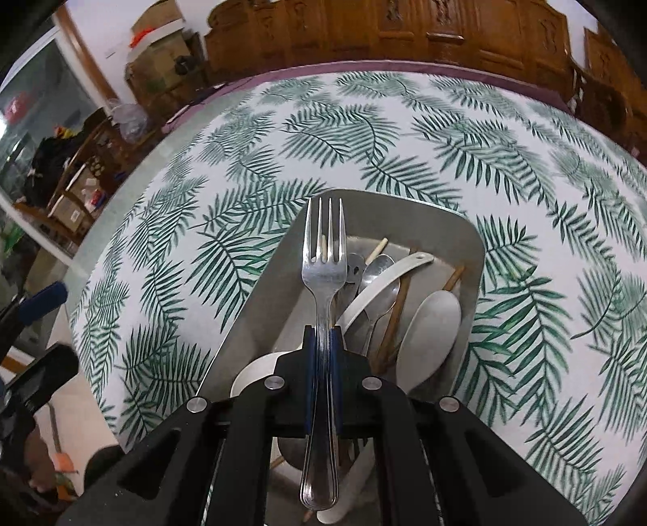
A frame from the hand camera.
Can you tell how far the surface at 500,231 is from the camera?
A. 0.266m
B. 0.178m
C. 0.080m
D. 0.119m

B.

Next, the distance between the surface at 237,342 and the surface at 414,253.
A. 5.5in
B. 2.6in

A.

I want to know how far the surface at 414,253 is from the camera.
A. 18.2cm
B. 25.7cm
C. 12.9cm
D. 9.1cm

A.

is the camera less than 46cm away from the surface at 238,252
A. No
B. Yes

B.

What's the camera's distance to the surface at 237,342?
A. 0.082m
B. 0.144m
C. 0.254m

B.

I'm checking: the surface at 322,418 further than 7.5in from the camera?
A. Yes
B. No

B.

